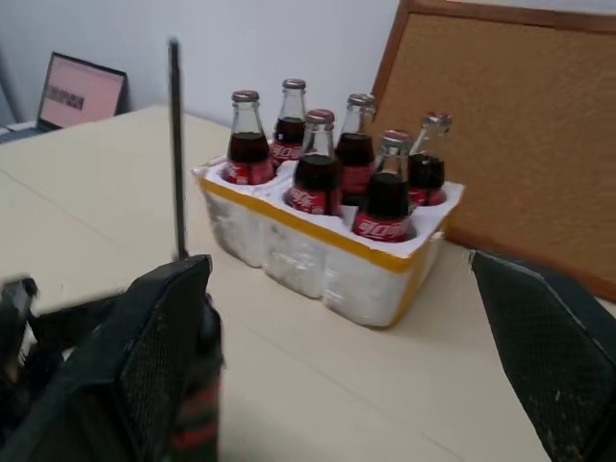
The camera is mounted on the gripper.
closest to lens, pixel (597, 214) or pixel (372, 256): Pixel (372, 256).
relative depth pixel (294, 376) wrt pixel (573, 433): 263mm.
farther target (pixel (316, 184), pixel (174, 294)): Pixel (316, 184).
pixel (170, 296) range from camera: 76mm.
pixel (372, 256) ↔ pixel (174, 294) distance: 258mm.
